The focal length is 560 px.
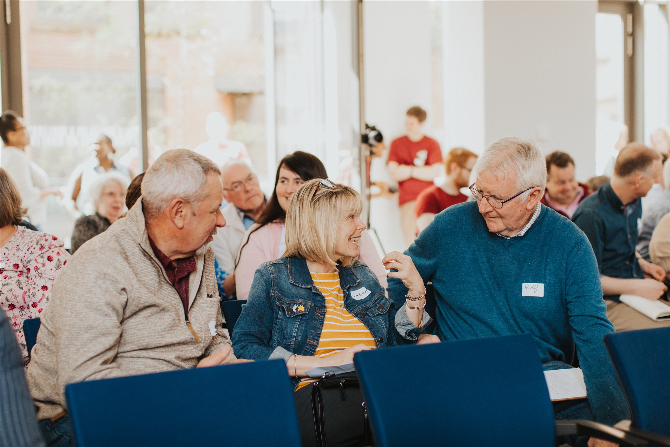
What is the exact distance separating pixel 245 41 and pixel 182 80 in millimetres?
850

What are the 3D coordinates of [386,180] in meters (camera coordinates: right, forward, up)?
(0.58, 6.23, 0.48)

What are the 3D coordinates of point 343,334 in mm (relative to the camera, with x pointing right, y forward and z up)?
(29, 1975, -391)

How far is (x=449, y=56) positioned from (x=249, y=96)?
225cm

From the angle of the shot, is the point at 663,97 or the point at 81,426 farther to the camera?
the point at 663,97

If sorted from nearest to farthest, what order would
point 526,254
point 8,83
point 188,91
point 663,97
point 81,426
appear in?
point 81,426 < point 526,254 < point 8,83 < point 188,91 < point 663,97

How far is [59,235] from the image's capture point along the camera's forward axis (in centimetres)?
515

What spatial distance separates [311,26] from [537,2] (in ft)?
8.03

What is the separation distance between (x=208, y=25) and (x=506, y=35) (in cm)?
311

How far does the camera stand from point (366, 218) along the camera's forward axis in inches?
202

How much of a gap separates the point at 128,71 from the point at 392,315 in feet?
14.1

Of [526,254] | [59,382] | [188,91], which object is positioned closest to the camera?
[59,382]

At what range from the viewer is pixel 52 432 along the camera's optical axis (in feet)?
5.13

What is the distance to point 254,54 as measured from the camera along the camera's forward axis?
6.10 m

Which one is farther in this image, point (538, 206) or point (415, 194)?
point (415, 194)

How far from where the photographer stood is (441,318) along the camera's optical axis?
2.24 metres

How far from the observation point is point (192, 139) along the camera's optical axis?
19.0ft

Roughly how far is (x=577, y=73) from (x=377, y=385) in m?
5.72

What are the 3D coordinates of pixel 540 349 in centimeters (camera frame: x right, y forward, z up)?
(74, 202, -46)

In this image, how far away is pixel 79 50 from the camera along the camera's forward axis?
17.5 ft

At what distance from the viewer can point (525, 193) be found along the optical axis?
6.55ft

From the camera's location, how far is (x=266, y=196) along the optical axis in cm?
385

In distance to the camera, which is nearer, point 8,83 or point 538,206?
point 538,206
